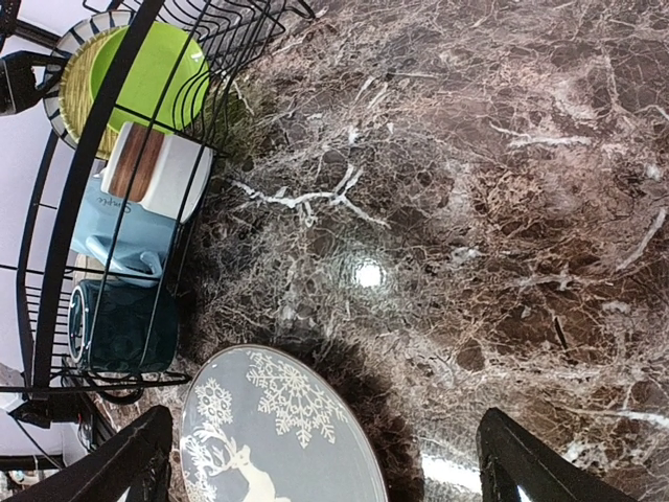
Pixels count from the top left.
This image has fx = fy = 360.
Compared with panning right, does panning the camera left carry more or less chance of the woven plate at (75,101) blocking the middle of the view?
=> more
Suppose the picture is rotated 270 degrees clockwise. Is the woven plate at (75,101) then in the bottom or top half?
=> bottom
